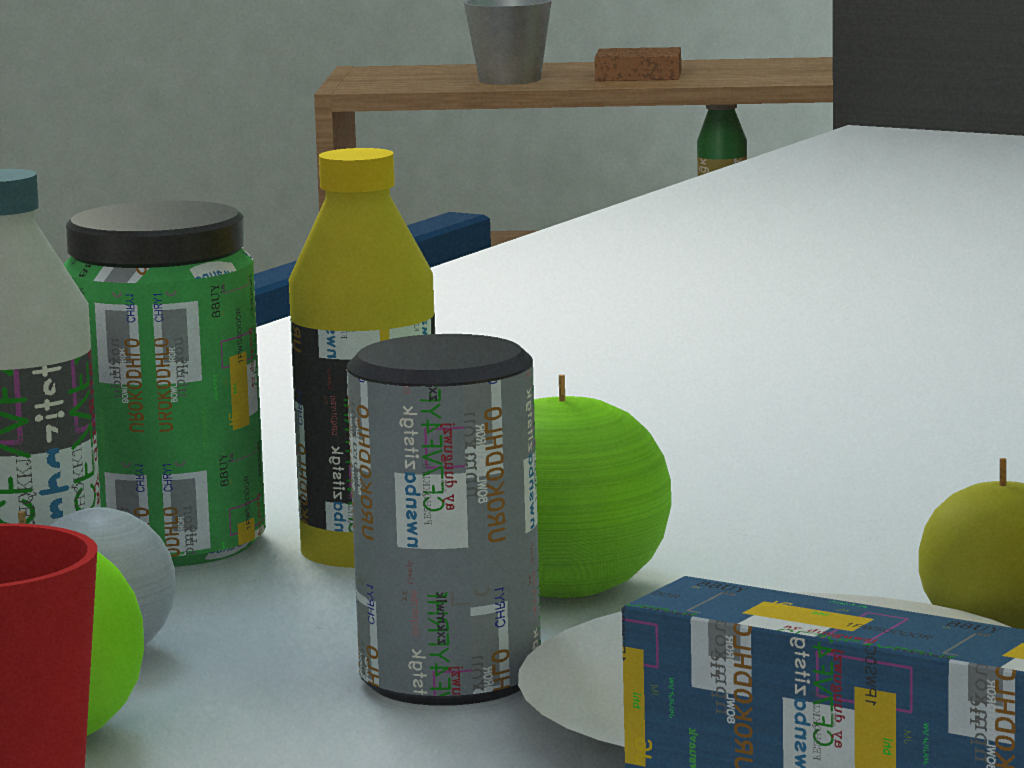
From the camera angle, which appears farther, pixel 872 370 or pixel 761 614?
pixel 872 370

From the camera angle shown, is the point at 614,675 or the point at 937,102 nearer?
the point at 614,675

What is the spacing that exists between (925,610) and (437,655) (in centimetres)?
18.3

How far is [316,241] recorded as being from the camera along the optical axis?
4.393ft

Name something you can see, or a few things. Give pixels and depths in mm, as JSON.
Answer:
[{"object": "jar", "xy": [174, 370], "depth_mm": 1338}]

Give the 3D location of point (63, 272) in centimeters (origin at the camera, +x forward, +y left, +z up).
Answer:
(128.2, 17.2, 4.3)

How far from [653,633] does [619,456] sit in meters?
0.273

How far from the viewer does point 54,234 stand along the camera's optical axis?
516.4cm

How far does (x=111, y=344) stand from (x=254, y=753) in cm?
25.5

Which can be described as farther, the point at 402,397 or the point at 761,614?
the point at 402,397

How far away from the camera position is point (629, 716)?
1.015m

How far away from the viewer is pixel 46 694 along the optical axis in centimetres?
101.7

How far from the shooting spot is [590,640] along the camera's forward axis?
1.201 m

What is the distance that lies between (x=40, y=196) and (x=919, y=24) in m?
2.939

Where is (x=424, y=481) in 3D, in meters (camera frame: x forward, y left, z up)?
(1.160, 0.030, -0.034)

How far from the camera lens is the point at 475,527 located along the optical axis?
116.5 cm

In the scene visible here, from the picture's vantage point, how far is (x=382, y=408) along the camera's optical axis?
45.66 inches

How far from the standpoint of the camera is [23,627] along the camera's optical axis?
100.6 cm
